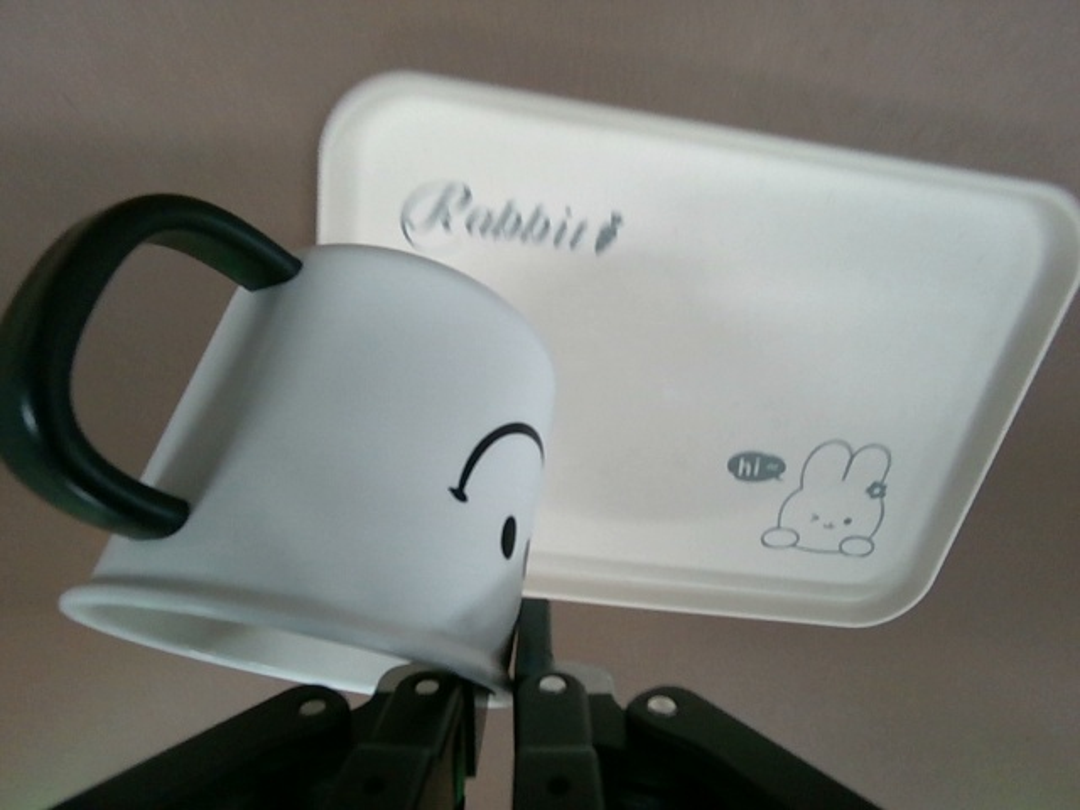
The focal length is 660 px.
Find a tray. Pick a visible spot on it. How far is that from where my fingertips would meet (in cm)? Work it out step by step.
Where the fingertips would meet: pixel (504, 659), depth ≈ 16.4 cm
Tray: pixel (797, 333), depth ≈ 28.3 cm
Ahead = object depth − fingertip depth = 28.3 − 16.4 = 11.9 cm
Right of the fingertips ≈ 11.9 cm
Down from the fingertips ≈ -9.6 cm
Straight-line distance = √(ahead² + right² + down²) = √(11.9² + 11.9² + (-9.6)²) = 19.4 cm
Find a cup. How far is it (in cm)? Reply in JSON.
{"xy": [324, 527], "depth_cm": 11.0}
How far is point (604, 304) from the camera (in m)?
0.27
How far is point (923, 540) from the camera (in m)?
0.33
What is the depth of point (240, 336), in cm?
12.5
